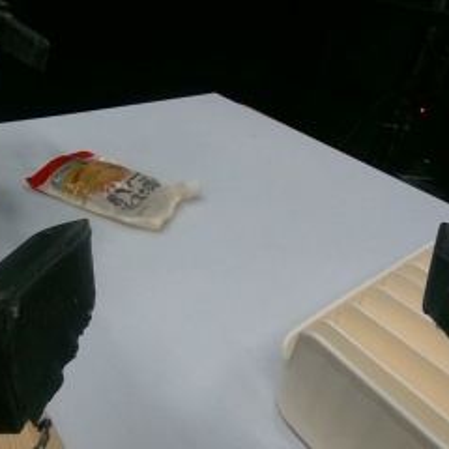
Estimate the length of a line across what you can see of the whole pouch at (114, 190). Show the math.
Physical size ≈ 15.9 cm
Opposite edges: (39, 168), (176, 209)
Apparent size = √((176 - 39)² + (209 - 168)²) = 143 px
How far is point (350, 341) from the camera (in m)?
0.226
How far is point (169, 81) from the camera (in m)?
1.410
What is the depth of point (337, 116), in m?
1.662
